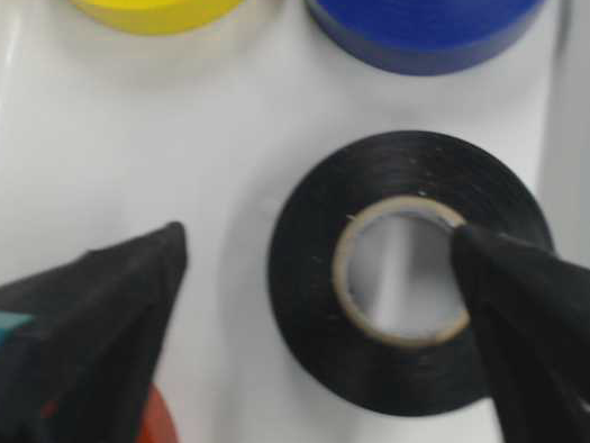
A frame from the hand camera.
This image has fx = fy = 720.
Which would the camera see as farther away: point 226,341 or point 273,265? Reply in plain English.
=> Point 226,341 is more distant.
depth of the black roll located at 406,271
Reply in plain English.
=> Around 18.3 centimeters.
Report the depth value at point 162,409. Reply in plain English.
=> 18.5 centimeters from the camera.
Please report the distance between the lens and point 165,408. Reply in plain English.
=> 18.8 centimeters, roughly.
I want to know how far point 273,265 is from point 226,341. Reply in plain English.
=> Best guess: 3.8 centimeters.
Work out how far point 463,146 is from point 482,328. Reply in plain English.
=> It comes to 4.2 centimeters.
How far back from the lens is point 463,146? Reply in plain English.
=> Around 16.1 centimeters.
Estimate the camera's range to point 482,328. Reply in plain English.
=> The camera is 14.4 centimeters from point 482,328.
